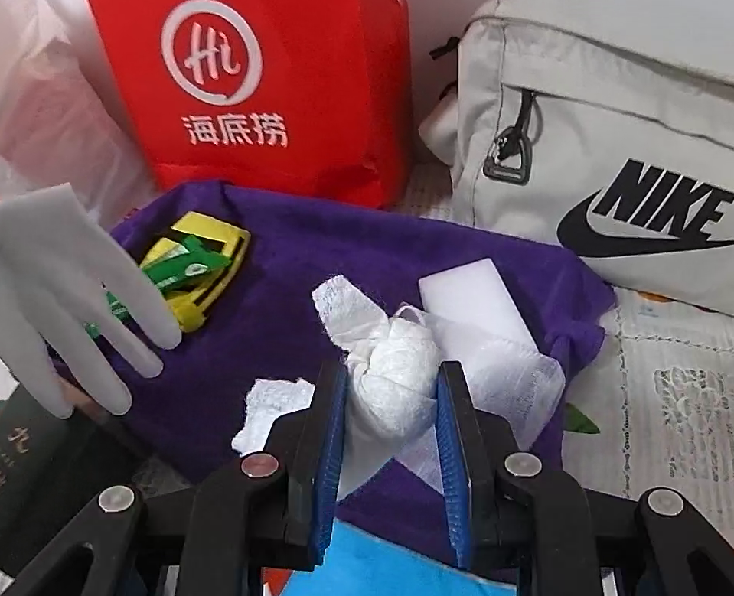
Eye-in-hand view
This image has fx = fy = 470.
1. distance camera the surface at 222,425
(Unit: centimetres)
roughly 27.1 cm
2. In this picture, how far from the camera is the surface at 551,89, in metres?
roughly 0.261 m
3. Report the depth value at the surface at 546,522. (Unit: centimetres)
roughly 6.5 cm
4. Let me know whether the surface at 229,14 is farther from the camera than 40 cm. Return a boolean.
false
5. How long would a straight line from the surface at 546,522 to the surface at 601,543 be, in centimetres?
roughly 1.2 cm
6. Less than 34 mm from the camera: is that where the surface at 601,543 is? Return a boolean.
false
